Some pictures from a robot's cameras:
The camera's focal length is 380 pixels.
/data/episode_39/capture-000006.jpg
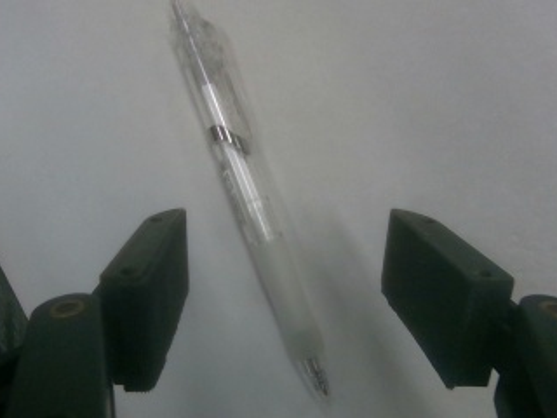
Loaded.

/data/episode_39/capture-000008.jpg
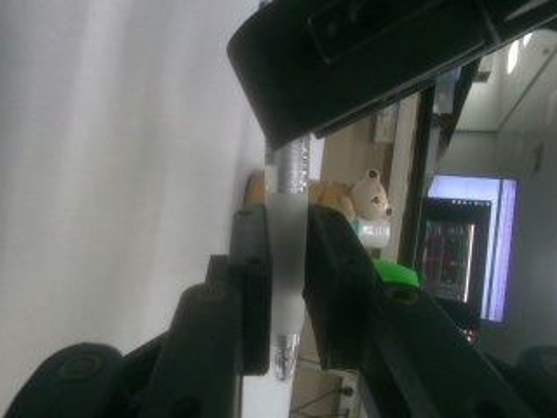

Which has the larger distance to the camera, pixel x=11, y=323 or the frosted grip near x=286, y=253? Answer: I'd go with pixel x=11, y=323.
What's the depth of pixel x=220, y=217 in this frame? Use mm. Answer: Depth: 255 mm.
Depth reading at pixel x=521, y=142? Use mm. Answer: Looks like 2720 mm.
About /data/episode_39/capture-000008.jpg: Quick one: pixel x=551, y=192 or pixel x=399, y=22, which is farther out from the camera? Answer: That would be pixel x=551, y=192.
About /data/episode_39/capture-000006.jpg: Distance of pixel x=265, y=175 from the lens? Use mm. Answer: 136 mm or so.
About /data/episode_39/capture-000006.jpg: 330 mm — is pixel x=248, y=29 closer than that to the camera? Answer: yes
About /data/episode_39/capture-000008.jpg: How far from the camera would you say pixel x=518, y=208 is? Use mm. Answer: That's 2697 mm.
